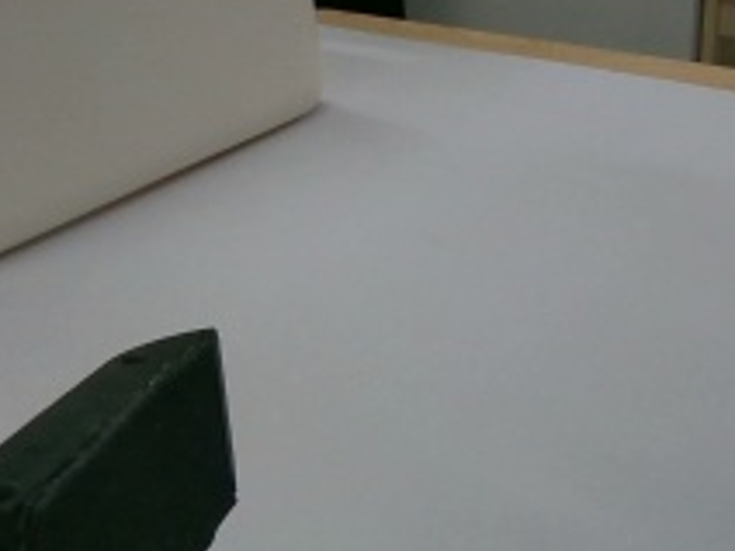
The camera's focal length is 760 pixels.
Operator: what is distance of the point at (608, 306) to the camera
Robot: Approximately 26.3 centimetres.
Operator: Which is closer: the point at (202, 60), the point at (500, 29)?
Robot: The point at (202, 60), by the look of it.
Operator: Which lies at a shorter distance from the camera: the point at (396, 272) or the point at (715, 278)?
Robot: It looks like the point at (715, 278) is nearer.
